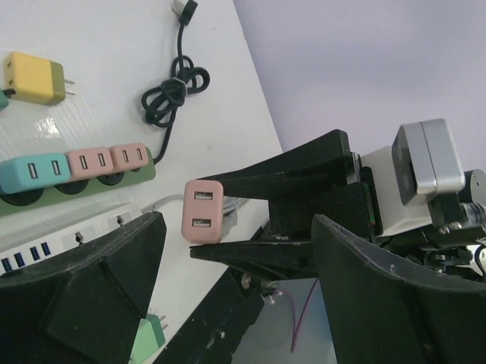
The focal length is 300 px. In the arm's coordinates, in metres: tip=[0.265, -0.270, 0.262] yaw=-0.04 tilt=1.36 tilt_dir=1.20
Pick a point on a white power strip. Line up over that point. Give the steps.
White power strip: pixel (58, 236)
Going straight down, the gripper lands at: (39, 238)
Gap right in the picture ≈ 0.015 m
Gap up in the picture ≈ 0.004 m
Picture right, in the arm's axes = (cos(yaw), sin(yaw)) = (cos(-0.04), sin(-0.04)) = (0.999, -0.040)
Picture up, in the arm's axes = (-sin(yaw), cos(yaw)) = (0.040, 0.999)
Move = gap right * picture right + gap up * picture up = 0.015 * (0.999, -0.040) + 0.004 * (0.040, 0.999) = (0.015, 0.003) m
New position = tip + move = (0.265, -0.270) + (0.015, 0.003) = (0.280, -0.267) m
Distance to move = sqrt(0.015^2 + 0.003^2) = 0.015 m
Already lined up (within 0.02 m)? 0.015 < 0.02, so yes
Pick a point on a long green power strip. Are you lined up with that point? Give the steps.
Long green power strip: pixel (53, 196)
Going straight down, the gripper lands at: (39, 238)
Gap right in the picture ≈ 0.005 m
Gap up in the picture ≈ 0.041 m
Picture right, in the arm's axes = (cos(yaw), sin(yaw)) = (cos(-0.04), sin(-0.04)) = (0.999, -0.040)
Picture up, in the arm's axes = (-sin(yaw), cos(yaw)) = (0.040, 0.999)
Move = gap right * picture right + gap up * picture up = 0.005 * (0.999, -0.040) + 0.041 * (0.040, 0.999) = (0.007, 0.041) m
New position = tip + move = (0.265, -0.270) + (0.007, 0.041) = (0.272, -0.229) m
Distance to move = sqrt(0.007^2 + 0.041^2) = 0.042 m
Lined up (within 0.02 m)? 0.042 >= 0.02, so no
